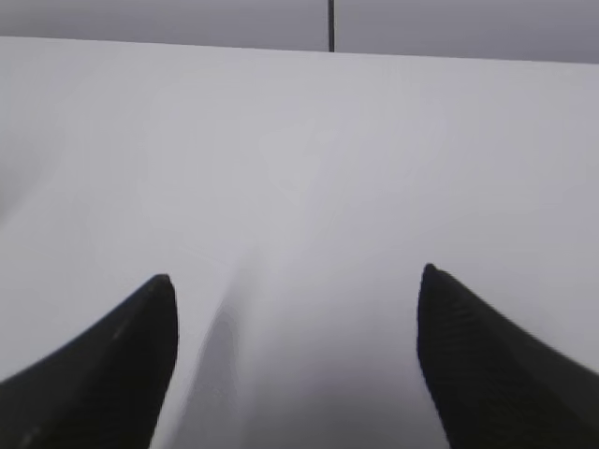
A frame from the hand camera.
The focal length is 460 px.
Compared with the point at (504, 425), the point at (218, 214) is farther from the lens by 12.2 cm.
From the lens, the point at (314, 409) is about 13.7 cm away.
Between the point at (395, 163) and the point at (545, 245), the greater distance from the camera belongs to the point at (395, 163).
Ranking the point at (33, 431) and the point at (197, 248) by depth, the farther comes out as the point at (197, 248).
